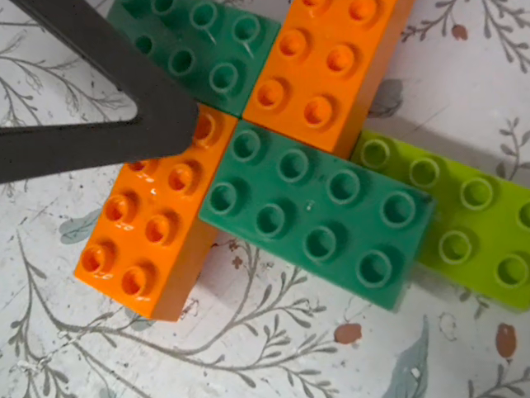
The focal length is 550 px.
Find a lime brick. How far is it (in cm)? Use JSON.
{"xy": [490, 229], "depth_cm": 16.2}
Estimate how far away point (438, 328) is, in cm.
17.9
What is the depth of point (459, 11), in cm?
20.0
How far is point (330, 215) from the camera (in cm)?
15.7
